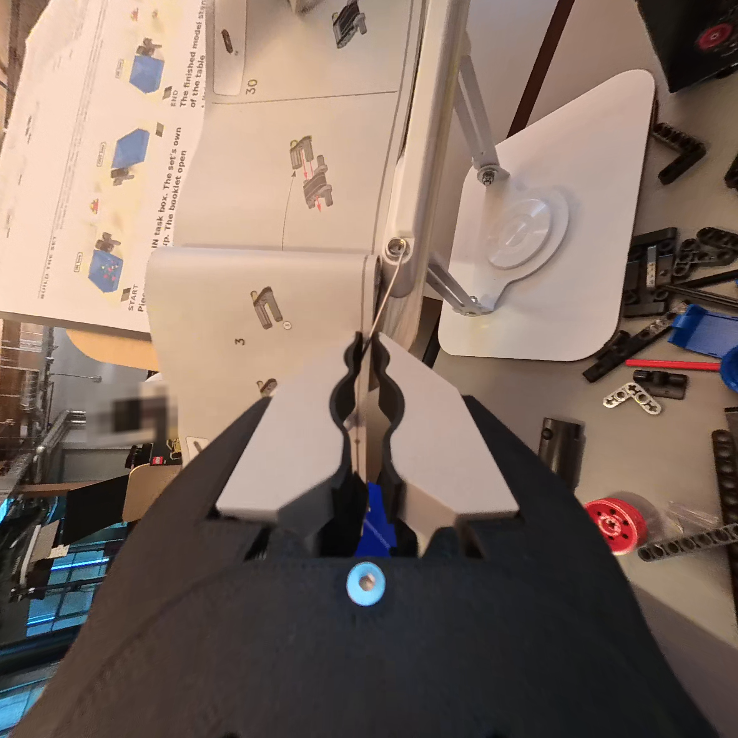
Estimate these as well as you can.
depth of the white stand at pixel <559, 223>
A: 100.5 cm
B: 198.3 cm
C: 50.9 cm
D: 25.8 cm
D
Which of these two is further from the camera: pixel <238, 234>, pixel <48, 303>?
A: pixel <238, 234>
B: pixel <48, 303>
B
what depth is the table at pixel <659, 623> at
A: 39.0 cm
B: 18.2 cm
B
how far away is pixel <296, 54> from the camera in this shot
A: 17.5 cm
B: 46.3 cm
C: 75.2 cm
D: 28.4 cm
A
Which is nearer in depth, pixel <292, 638> or pixel <357, 189>?
A: pixel <357, 189>
B: pixel <292, 638>
B
Is pixel <598, 377> more remote from the camera than pixel <678, 415>?
A: Yes
B: No
A
